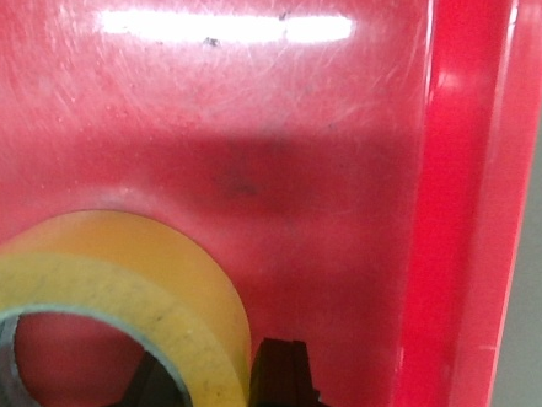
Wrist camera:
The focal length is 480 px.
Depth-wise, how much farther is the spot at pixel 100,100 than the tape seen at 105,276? 36 mm
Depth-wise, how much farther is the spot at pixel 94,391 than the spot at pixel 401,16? 27 mm
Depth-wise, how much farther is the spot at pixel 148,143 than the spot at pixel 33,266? 42 mm
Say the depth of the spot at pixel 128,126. 161 mm
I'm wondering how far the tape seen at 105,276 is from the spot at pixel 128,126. 60 mm
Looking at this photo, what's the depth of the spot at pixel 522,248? 178 mm
